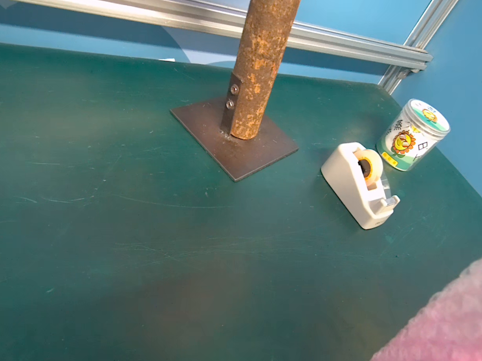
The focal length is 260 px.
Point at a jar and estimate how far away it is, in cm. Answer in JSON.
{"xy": [419, 127], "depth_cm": 41.0}
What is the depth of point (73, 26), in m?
0.359
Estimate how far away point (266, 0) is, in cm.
25.2
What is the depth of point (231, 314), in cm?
23.9
